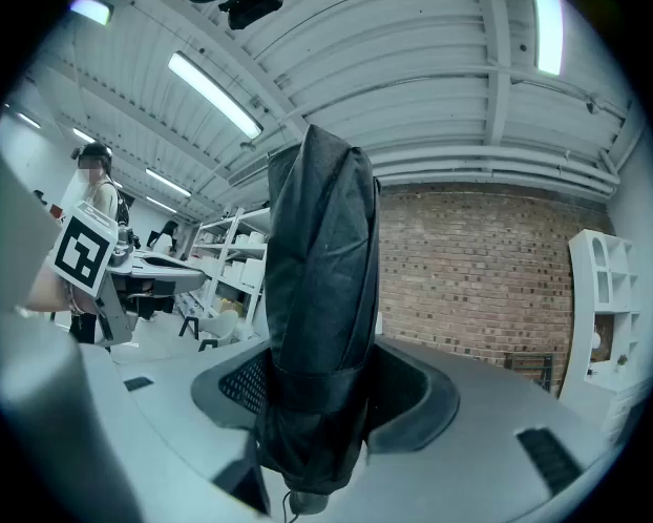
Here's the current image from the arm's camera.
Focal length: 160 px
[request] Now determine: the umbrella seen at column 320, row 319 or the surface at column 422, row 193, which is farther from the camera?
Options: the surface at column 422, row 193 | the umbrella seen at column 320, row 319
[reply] the surface at column 422, row 193
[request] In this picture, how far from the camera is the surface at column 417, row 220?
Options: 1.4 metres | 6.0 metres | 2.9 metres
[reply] 1.4 metres
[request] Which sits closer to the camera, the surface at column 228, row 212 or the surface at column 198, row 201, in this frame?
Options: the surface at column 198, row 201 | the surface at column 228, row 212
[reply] the surface at column 228, row 212
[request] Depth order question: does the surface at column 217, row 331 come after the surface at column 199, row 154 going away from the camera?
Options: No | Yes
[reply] No
